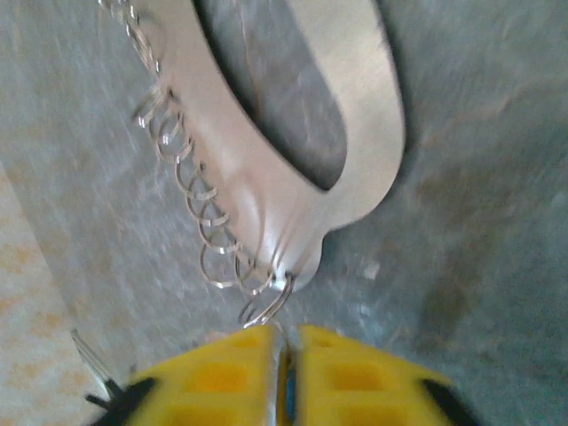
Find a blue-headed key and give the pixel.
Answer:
[290, 400]

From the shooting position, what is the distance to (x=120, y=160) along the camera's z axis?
7.77 inches

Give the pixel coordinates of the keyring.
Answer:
(253,196)

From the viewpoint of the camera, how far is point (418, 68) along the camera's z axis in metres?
0.070

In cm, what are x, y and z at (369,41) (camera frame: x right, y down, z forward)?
(1.7, -3.5, 7.2)

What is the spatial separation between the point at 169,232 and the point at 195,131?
0.248 feet

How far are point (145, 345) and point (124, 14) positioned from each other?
266 mm

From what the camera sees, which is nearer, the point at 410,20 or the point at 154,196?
the point at 410,20

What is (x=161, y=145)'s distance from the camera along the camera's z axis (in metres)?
0.156

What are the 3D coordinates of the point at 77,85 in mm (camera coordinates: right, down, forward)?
(-124, -74, 203)

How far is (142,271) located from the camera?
240 mm

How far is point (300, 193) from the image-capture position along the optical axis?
10.2cm

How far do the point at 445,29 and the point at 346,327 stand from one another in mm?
88

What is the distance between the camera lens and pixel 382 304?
0.325 ft

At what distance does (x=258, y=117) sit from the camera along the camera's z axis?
108 mm

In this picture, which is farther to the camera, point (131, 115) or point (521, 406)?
point (131, 115)

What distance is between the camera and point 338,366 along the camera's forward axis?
0.069m

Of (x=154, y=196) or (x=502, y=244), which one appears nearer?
(x=502, y=244)

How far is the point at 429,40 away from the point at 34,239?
30.82 inches
